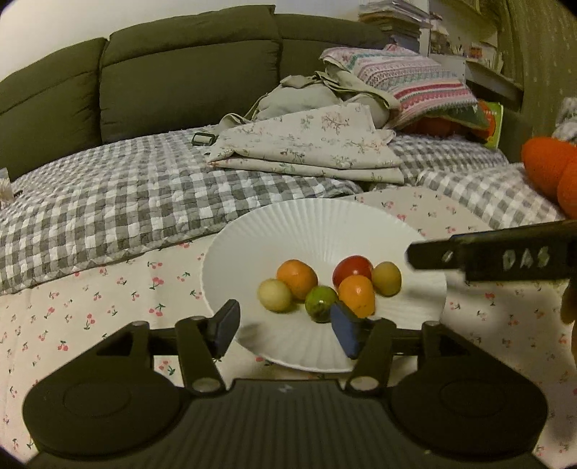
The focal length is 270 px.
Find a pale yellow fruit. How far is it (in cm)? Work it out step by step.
Position in the image: (275, 295)
Edges: (266, 279), (283, 312)
Size in pixels = √((283 − 266)² + (312 − 279)²) = 37 px
Real size ≈ 3.0 cm
Distance from the camera = focal length × real size ÷ size in pixels = 270 × 3.0 ÷ 37 = 21.9 cm
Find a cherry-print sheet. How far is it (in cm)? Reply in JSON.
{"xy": [108, 303], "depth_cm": 23.2}
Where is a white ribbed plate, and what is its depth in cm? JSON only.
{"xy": [317, 231], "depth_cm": 29.4}
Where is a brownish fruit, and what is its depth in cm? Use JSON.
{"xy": [387, 279], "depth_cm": 21.1}
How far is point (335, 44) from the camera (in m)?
0.767
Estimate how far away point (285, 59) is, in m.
0.733
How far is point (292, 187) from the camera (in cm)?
36.0
